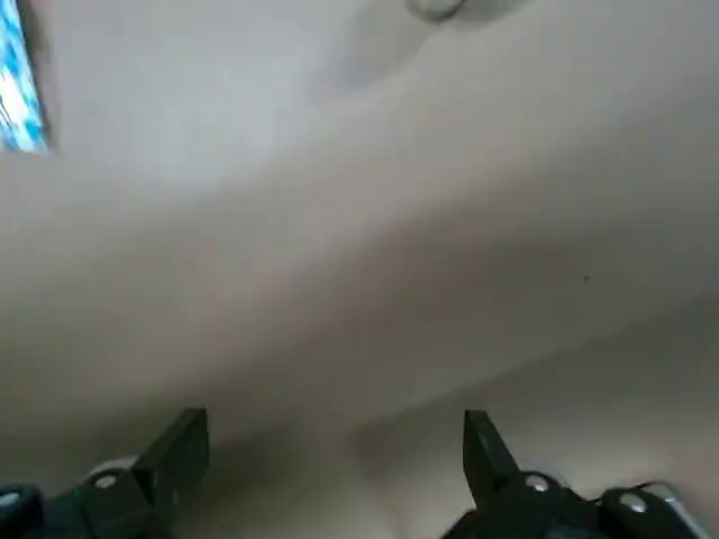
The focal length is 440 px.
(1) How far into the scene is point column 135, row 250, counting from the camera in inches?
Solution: The range from the camera to point column 135, row 250 is 13.5 in.
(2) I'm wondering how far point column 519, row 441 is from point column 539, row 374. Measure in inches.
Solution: Point column 539, row 374 and point column 519, row 441 are 2.6 in apart.
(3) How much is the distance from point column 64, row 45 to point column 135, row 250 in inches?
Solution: A string stretched from point column 64, row 45 to point column 135, row 250 would measure 5.9 in.
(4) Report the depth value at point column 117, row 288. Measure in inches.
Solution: The depth of point column 117, row 288 is 13.9 in.
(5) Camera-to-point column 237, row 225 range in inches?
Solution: Point column 237, row 225 is at a depth of 13.1 in.
